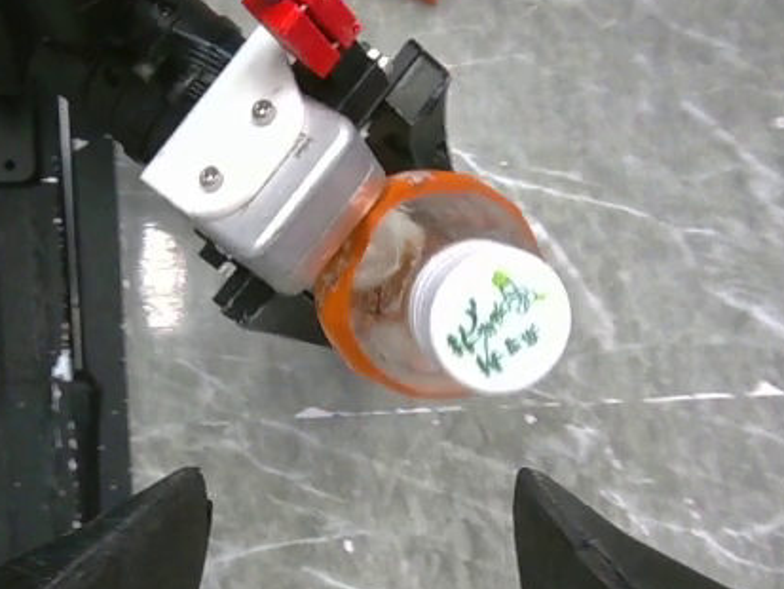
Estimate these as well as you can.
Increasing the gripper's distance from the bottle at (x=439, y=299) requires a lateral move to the left.
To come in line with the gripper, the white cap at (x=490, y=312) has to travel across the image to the left.
